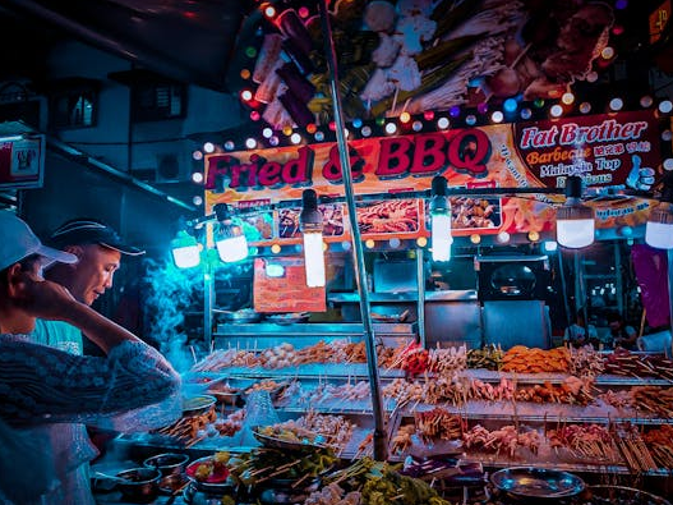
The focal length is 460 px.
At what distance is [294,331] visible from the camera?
25.1 feet

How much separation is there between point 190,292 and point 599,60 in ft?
37.2

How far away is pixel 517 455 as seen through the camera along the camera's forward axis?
4176mm

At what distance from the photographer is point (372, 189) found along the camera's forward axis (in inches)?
304

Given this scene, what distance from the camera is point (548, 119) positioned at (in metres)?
6.93

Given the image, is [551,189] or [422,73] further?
[422,73]

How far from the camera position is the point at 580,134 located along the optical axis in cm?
676

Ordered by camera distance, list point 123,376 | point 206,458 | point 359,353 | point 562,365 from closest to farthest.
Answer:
point 123,376 → point 206,458 → point 562,365 → point 359,353

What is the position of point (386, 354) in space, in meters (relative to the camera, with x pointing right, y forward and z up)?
(0.71, 6.59, -1.46)

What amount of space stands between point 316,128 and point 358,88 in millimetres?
991

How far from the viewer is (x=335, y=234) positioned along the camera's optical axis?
7756 millimetres

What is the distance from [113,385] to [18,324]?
0.67m

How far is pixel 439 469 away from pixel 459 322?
18.7ft

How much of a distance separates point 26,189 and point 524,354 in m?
9.80

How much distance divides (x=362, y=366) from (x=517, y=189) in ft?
10.4

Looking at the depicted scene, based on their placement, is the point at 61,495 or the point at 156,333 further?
the point at 156,333

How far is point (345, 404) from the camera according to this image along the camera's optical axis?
5.32 m

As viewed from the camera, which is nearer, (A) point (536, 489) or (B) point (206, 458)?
(A) point (536, 489)

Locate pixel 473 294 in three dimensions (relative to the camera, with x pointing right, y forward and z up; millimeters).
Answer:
(2655, 9006, -821)

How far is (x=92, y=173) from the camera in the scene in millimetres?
10122

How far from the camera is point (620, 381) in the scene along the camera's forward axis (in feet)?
16.9

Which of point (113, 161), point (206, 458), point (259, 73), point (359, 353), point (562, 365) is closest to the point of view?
point (206, 458)

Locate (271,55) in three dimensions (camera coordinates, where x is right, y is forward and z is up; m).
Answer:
(-1.22, 8.70, 3.67)
